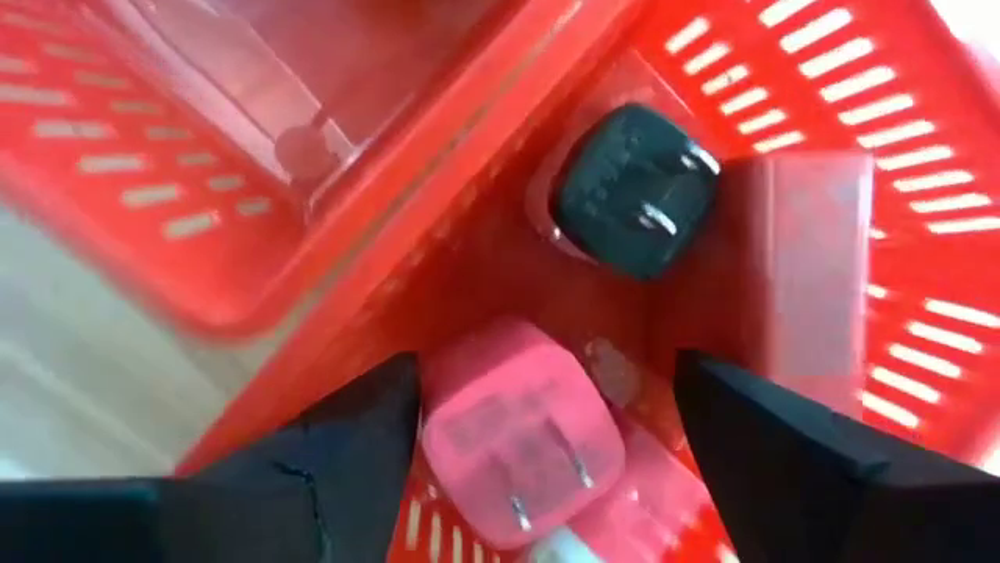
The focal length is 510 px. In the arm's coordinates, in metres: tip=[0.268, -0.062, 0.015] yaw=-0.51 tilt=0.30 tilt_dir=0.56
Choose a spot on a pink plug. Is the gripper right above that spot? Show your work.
Pink plug: pixel (524, 430)
Going straight down, the gripper lands at: (558, 368)
Gap right in the picture: about -0.010 m
Gap up in the picture: about -0.006 m
Picture right, in the arm's axes = (cos(yaw), sin(yaw)) = (cos(-0.51), sin(-0.51)) = (0.873, -0.488)
Picture up, in the arm's axes = (-sin(yaw), cos(yaw)) = (0.488, 0.873)
Move = gap right * picture right + gap up * picture up = -0.010 * (0.873, -0.488) + (-0.006) * (0.488, 0.873) = (-0.012, 0.000) m
New position = tip + move = (0.268, -0.062) + (-0.012, 0.000) = (0.256, -0.062) m
Distance to move = sqrt((-0.012)^2 + 0.000^2) = 0.012 m
Lined up (within 0.02 m)? 0.012 < 0.02, so yes
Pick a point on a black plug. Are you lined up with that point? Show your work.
Black plug: pixel (635, 186)
Going straight down, the gripper lands at: (558, 368)
Gap right in the picture: about 0.013 m
Gap up in the picture: about 0.038 m
Picture right, in the arm's axes = (cos(yaw), sin(yaw)) = (cos(-0.51), sin(-0.51)) = (0.873, -0.488)
Picture up, in the arm's axes = (-sin(yaw), cos(yaw)) = (0.488, 0.873)
Move = gap right * picture right + gap up * picture up = 0.013 * (0.873, -0.488) + 0.038 * (0.488, 0.873) = (0.030, 0.027) m
New position = tip + move = (0.268, -0.062) + (0.030, 0.027) = (0.298, -0.035) m
Distance to move = sqrt(0.030^2 + 0.027^2) = 0.040 m
Lined up (within 0.02 m)? 0.040 >= 0.02, so no
